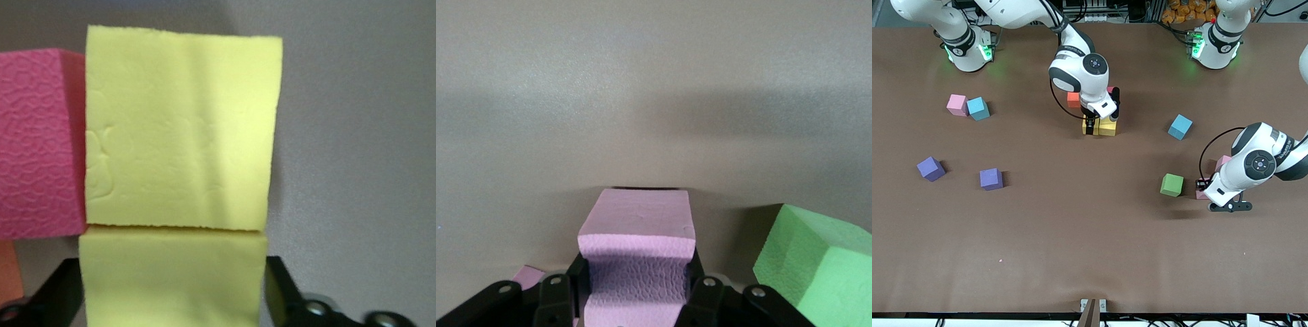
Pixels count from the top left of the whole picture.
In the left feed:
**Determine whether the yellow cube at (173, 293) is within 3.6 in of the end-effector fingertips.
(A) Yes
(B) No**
A

